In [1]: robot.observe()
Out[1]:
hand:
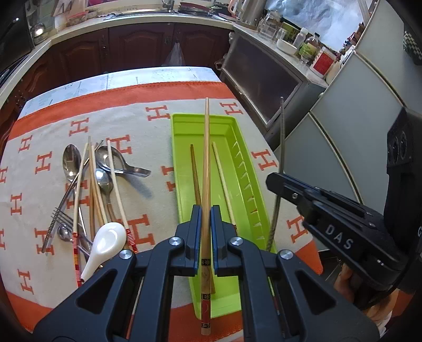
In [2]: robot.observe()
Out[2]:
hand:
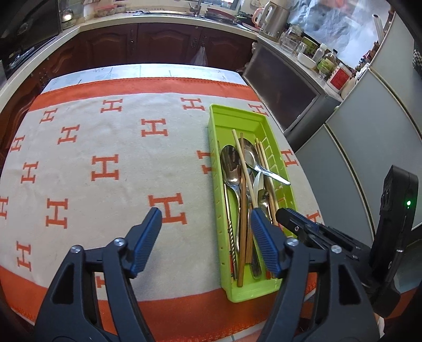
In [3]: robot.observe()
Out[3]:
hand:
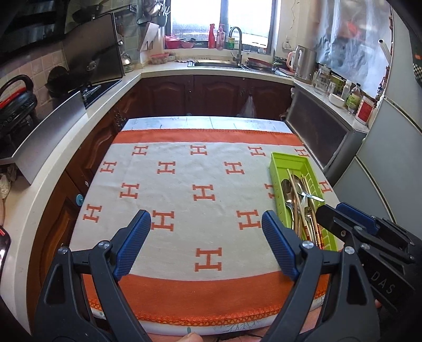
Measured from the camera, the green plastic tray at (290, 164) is forty-two centimetres away.
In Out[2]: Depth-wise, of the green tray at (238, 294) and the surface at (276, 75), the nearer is the green tray at (238, 294).
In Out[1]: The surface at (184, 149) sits twenty-eight centimetres from the camera.
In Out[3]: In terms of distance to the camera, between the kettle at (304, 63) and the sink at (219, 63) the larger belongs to the sink.
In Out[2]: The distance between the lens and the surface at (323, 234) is fourteen centimetres.
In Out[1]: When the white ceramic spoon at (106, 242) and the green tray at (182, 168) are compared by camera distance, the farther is the green tray.
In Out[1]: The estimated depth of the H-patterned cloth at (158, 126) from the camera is twenty-nine centimetres.
